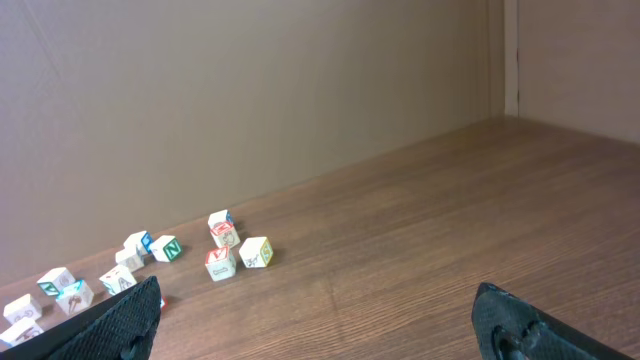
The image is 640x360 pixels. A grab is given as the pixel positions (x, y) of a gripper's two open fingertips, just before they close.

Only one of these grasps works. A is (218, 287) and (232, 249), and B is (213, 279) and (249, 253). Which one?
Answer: A

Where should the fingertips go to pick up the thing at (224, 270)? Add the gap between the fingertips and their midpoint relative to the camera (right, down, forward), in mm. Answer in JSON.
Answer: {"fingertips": [[224, 281], [238, 252]], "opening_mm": 58, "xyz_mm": [-116, 118, 443]}

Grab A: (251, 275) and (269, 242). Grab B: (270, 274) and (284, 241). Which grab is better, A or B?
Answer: A

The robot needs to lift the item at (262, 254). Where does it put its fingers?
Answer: [[257, 276], [275, 241]]

